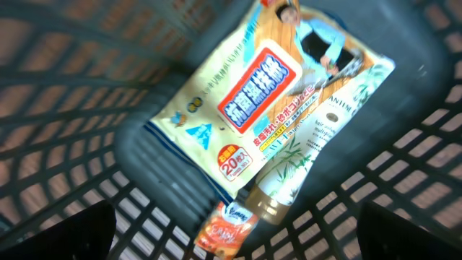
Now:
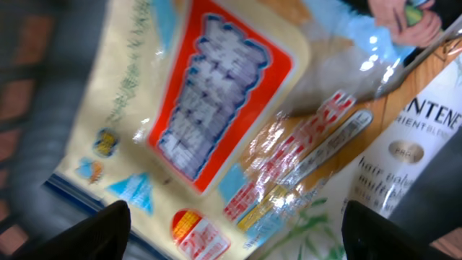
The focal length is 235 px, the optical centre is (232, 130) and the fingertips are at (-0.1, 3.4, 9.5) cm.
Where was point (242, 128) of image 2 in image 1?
[271, 100]
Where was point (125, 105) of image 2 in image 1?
[212, 87]
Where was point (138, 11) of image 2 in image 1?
[236, 48]
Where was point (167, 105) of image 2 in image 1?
[235, 88]
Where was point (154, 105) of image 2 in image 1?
[227, 89]
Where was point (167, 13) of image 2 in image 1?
[250, 50]
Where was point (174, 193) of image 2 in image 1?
[225, 136]
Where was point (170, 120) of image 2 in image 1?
[235, 96]
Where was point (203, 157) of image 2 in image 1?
[248, 114]
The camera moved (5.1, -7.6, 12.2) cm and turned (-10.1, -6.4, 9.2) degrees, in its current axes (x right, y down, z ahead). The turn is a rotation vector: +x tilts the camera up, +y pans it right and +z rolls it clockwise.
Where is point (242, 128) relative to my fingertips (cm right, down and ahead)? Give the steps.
Same point in image 1: (271, 100)
Lens distortion: small
With the camera's turn undone = (271, 100) rotated by (10.1, 6.4, -9.2) degrees = (292, 47)
Disparity in y = 47 - 128 = -81 px
Pixels from centre = 47 - 130 = -83 px
Depth = (focal length * move down - pixels from centre * move ahead) / disparity = (235 * (-7.6) - (-83) * 12.2) / (-81) = (-1786 - (-1012.6)) / (-81) = -773.4 / (-81) = 9.5 cm
Right of the camera = (x - centre x) * depth / focal length = (242 - 232) * 9.5 / 235 = 0.4 cm
Down from the camera = (y - centre y) * depth / focal length = (128 - 130) * 9.5 / 235 = -0.1 cm
Offset = (right, down, depth) - fingertips = (0.4, -0.1, 9.5) - (-0.1, 3.4, 9.5) = (0.5, -3.5, 0.0) cm
Between the fingers? no
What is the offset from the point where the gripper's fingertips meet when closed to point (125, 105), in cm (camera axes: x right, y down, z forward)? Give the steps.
Same point in image 1: (212, 87)
Lens distortion: small
With the camera's turn undone = (212, 87) rotated by (10.1, 6.4, -9.2) degrees = (228, 45)
Disparity in x = 228 - 125 = 103 px
Pixels from centre = 228 - 232 = -4 px
Depth = (focal length * move right - pixels from centre * move ahead) / disparity = (235 * 5.1 - (-4) * 12.2) / 103 = (1198.5 - (-48.8)) / 103 = 1247.3 / 103 = 12.1 cm
Right of the camera = (x - centre x) * depth / focal length = (125 - 232) * 12.1 / 235 = -5.5 cm
Down from the camera = (y - centre y) * depth / focal length = (105 - 130) * 12.1 / 235 = -1.3 cm
Offset = (right, down, depth) - fingertips = (-5.5, -1.3, 12.1) - (-0.1, 3.4, 9.5) = (-5.4, -4.7, 2.6) cm
Between the fingers? no
